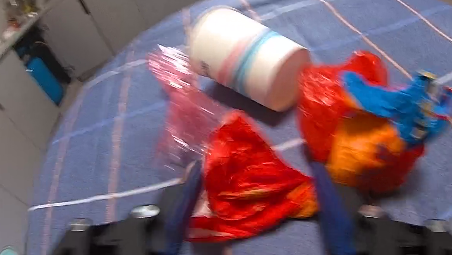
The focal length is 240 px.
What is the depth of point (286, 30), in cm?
26.4
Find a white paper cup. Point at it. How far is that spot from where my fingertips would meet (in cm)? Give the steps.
Where the fingertips would meet: pixel (257, 168), depth ≈ 13.1 cm
White paper cup: pixel (232, 49), depth ≈ 17.0 cm
Forward = object depth − fingertip depth = 17.0 − 13.1 = 3.9 cm
Right of the fingertips ≈ -1.8 cm
Down from the fingertips ≈ -7.6 cm
Distance = √(forward² + right² + down²) = √(3.9² + (-1.8)² + (-7.6)²) = 8.7 cm
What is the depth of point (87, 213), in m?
0.15
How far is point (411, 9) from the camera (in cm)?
23.8
